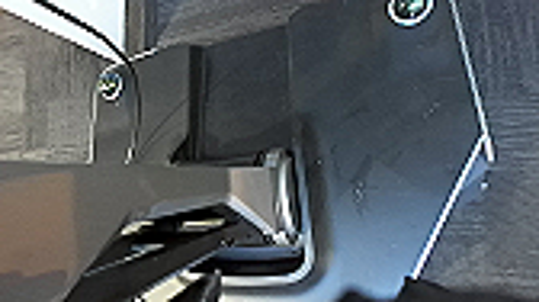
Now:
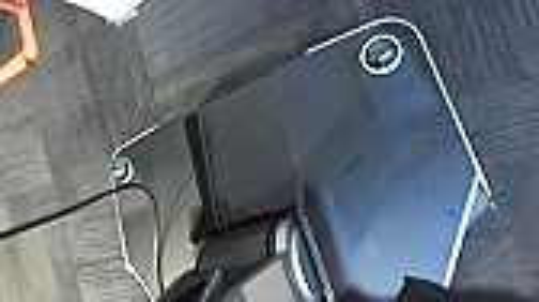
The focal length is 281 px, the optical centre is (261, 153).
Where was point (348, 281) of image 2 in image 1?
[329, 228]
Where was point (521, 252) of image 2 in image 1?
[493, 260]
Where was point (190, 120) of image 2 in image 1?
[195, 50]
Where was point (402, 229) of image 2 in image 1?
[396, 181]
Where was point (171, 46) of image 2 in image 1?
out of view
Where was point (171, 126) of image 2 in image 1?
[175, 51]
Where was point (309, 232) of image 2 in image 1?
[300, 169]
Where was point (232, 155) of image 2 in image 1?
[231, 92]
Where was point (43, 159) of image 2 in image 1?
[20, 85]
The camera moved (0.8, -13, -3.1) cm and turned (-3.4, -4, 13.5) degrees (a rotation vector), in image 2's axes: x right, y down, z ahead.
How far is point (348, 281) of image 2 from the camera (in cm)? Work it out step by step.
Match in image 1: (329, 228)
Lens distortion: small
With the camera's turn undone = (329, 228) rotated by (3.4, 4, -13.5) degrees = (363, 192)
Shift in y = 192 - 281 = -89 px
Pixels from centre = 192 - 153 = 39 px
Depth = (focal length * move down - pixels from centre * move ahead) / shift = (281 * (-13) - 39 * (-3.1)) / (-89) = (-3653 - (-120.9)) / (-89) = -3532.1 / (-89) = 39.7 cm
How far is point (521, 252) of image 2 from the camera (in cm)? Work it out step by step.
Match in image 1: (493, 260)
Lens distortion: small
With the camera's turn undone = (493, 260) rotated by (3.4, 4, -13.5) degrees = (542, 186)
Shift in y = 186 - 252 = -66 px
Pixels from centre = 186 - 153 = 33 px
Depth = (focal length * move down - pixels from centre * move ahead) / shift = (281 * (-13) - 33 * (-3.1)) / (-66) = (-3653 - (-102.3)) / (-66) = -3550.7 / (-66) = 53.8 cm
